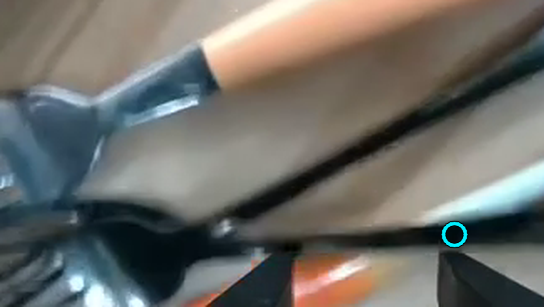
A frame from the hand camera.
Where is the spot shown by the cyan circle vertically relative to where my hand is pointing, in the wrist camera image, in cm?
0.7 up

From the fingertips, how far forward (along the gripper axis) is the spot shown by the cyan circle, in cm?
0.5

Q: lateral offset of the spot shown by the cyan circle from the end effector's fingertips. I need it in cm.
1.7 to the right

